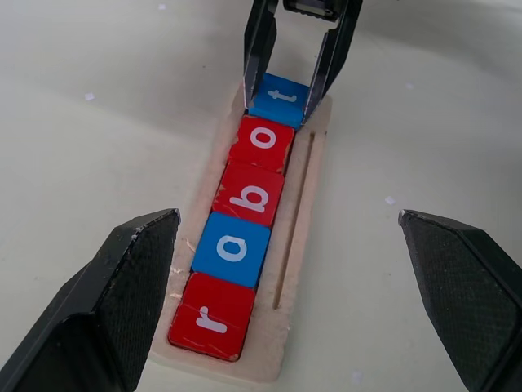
Query: Determine the physical width of the blue block at (232, 245). I need it in inches. Just the number.
Result: 1.2
Query: How far is the blue block at (232, 245) from me, looking through this camera (inches)? Just the number.
Result: 5.9
